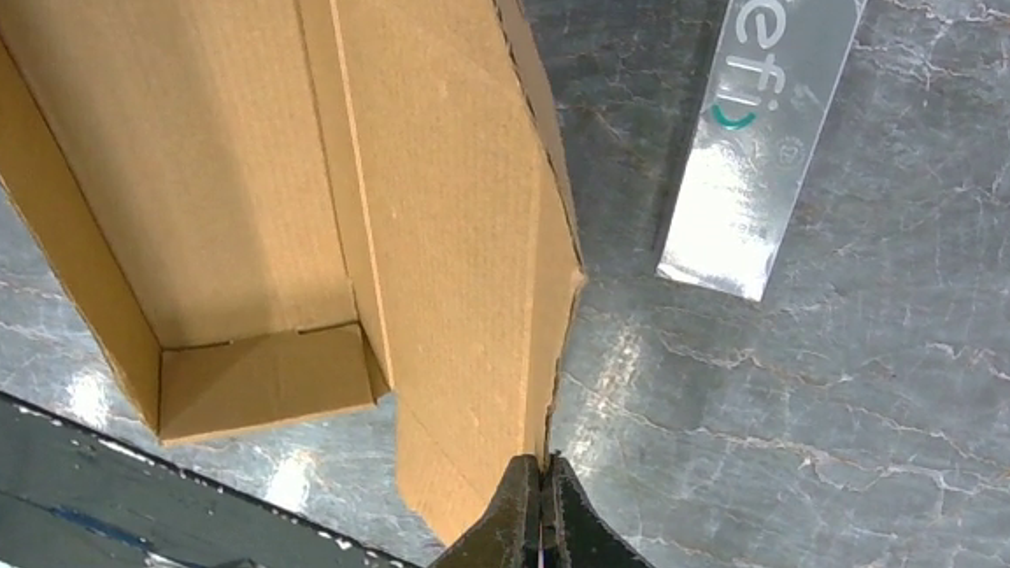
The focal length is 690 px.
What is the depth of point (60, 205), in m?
0.231
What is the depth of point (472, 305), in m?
0.185
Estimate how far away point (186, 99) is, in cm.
23.5
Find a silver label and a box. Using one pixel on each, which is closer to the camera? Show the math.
Silver label: pixel (791, 18), depth ≈ 22.5 cm
Box: pixel (284, 176), depth ≈ 26.1 cm
Depths: 22.5 < 26.1
Answer: silver label
